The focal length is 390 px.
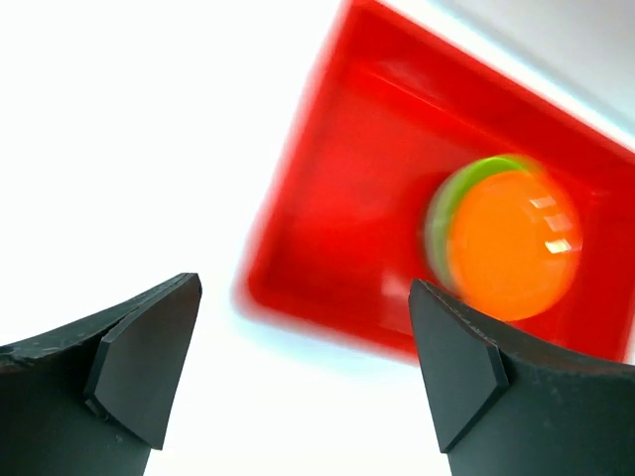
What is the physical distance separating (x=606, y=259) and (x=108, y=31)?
1.963ft

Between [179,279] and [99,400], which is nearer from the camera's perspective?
[99,400]

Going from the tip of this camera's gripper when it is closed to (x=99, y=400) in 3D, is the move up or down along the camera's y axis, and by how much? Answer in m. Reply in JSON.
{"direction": "down", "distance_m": 0.018}

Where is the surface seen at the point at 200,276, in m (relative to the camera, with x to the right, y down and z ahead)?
(-0.109, 0.032, 0.364)

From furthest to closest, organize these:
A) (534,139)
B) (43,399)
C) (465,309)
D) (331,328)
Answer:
1. (534,139)
2. (331,328)
3. (465,309)
4. (43,399)

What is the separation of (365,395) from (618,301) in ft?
1.048

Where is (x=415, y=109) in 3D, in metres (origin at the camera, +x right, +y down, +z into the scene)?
(0.105, -0.142, 0.419)

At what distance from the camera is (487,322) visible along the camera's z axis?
97 millimetres

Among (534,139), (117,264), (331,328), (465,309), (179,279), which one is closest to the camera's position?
(465,309)

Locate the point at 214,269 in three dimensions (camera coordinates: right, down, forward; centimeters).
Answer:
(-9.7, 2.6, 36.7)

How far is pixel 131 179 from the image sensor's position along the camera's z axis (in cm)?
34.5

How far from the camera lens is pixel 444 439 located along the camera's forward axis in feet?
0.351

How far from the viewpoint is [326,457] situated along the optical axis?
0.402 meters

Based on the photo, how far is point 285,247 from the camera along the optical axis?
0.378 meters

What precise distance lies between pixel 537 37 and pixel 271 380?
1.544 ft

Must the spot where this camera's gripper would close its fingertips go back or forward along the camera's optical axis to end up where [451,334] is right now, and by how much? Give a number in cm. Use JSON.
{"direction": "back", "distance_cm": 4.8}

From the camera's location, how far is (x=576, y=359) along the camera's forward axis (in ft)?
0.237

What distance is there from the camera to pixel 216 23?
36.2cm

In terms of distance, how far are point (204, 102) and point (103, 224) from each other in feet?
0.469

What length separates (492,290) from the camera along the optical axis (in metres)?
0.385

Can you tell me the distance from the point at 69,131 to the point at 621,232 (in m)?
0.613

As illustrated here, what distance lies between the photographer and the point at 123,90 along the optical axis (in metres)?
0.342

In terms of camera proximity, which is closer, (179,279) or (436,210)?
(179,279)

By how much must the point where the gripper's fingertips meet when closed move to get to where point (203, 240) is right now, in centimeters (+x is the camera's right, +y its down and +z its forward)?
(-10.0, -1.8, 21.4)

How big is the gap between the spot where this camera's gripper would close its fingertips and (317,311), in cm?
18.3

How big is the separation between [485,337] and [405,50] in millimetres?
348

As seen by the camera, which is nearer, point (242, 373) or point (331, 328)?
point (331, 328)
